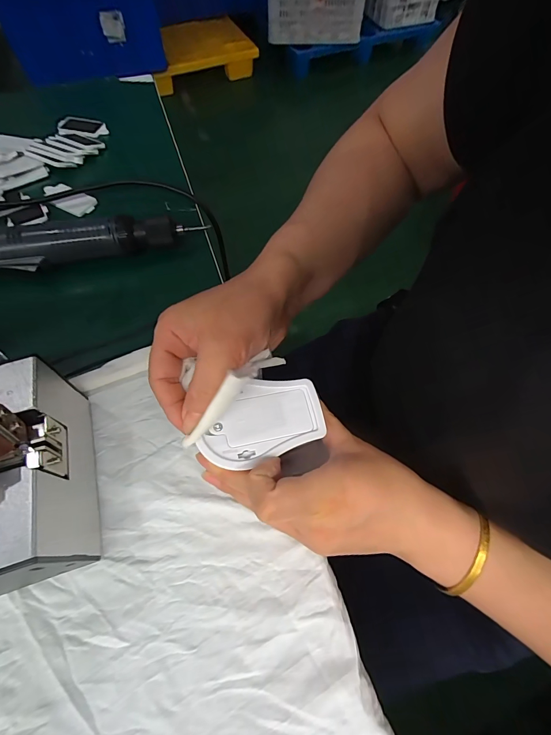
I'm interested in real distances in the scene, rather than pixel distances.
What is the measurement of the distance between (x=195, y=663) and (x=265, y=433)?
0.148 m

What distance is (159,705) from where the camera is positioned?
20.4cm

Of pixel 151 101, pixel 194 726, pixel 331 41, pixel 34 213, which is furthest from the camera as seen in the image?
pixel 331 41

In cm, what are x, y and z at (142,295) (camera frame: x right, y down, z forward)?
(-14.2, -7.6, 36.4)

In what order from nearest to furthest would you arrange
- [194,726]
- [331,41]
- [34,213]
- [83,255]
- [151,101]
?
[194,726] < [83,255] < [34,213] < [151,101] < [331,41]

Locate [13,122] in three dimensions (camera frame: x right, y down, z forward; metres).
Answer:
(-0.430, -0.403, 0.560)

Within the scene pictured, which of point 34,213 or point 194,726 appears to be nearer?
point 194,726

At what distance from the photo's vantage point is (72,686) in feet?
0.679

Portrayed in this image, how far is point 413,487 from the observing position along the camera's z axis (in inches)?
8.77

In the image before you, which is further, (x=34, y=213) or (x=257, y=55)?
(x=257, y=55)

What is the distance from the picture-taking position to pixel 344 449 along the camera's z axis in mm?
238

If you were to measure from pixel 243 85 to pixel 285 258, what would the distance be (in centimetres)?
218.5

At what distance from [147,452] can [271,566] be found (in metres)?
0.128

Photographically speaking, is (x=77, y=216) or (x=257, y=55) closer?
(x=77, y=216)

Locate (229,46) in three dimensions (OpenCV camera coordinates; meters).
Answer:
(-0.245, -1.696, 1.805)

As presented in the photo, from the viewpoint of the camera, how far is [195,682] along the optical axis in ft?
0.686

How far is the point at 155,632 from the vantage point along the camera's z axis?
22.1 cm

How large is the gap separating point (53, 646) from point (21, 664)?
0.80 inches

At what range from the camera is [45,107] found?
55.6cm

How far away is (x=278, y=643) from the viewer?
21.7 cm

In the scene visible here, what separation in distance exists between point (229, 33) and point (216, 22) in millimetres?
123

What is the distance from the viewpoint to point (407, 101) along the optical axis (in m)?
0.261

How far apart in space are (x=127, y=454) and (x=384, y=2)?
2691 millimetres
